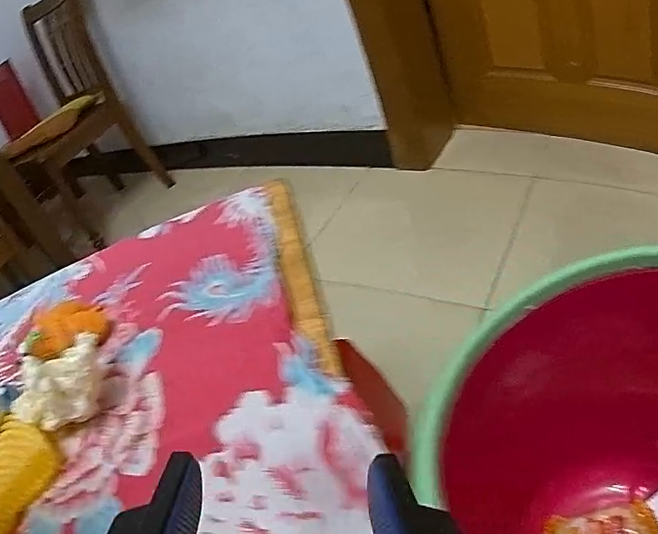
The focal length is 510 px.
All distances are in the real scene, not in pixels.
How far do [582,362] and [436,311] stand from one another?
0.722 m

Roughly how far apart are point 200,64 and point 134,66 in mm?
325

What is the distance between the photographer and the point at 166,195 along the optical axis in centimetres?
185.6

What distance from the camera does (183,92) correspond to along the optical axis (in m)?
1.700

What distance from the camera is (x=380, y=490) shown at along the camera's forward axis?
0.340 feet

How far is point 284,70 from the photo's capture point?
1.455 m

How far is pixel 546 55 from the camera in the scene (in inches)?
49.34

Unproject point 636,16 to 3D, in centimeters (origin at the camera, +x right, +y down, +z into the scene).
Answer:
(78.5, -66.5, 101.7)

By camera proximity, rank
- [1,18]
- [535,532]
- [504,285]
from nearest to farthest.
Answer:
[535,532], [504,285], [1,18]

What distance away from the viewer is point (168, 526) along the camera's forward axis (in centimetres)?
8.3

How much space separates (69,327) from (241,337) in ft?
0.434

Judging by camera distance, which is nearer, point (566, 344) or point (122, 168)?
point (566, 344)

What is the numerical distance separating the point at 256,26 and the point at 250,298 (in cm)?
129.1

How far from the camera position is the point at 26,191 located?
1281 millimetres

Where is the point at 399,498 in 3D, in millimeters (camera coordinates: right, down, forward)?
(15, 47, 96)

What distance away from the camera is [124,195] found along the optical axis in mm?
2015

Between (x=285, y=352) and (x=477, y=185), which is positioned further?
(x=477, y=185)

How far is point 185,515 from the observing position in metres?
0.093

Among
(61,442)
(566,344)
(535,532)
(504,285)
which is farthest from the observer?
(504,285)

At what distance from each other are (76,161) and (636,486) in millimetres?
2421

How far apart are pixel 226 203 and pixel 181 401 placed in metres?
0.212

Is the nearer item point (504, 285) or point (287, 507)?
point (287, 507)

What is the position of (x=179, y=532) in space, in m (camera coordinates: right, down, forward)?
(-0.029, 0.052, 0.088)
